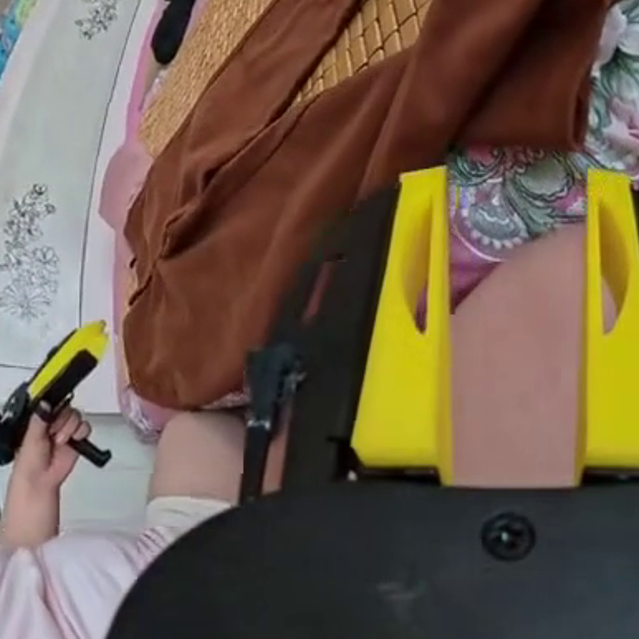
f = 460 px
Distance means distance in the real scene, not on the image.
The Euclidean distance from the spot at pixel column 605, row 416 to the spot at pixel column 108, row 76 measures 1852 millimeters.
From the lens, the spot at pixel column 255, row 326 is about 470 millimeters away.
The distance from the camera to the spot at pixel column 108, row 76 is 1506 millimeters.
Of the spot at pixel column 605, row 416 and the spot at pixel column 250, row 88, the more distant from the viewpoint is the spot at pixel column 250, row 88.
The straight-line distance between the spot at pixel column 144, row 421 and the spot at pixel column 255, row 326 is 744 millimeters.
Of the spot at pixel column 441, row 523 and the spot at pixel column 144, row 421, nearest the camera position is the spot at pixel column 441, row 523.
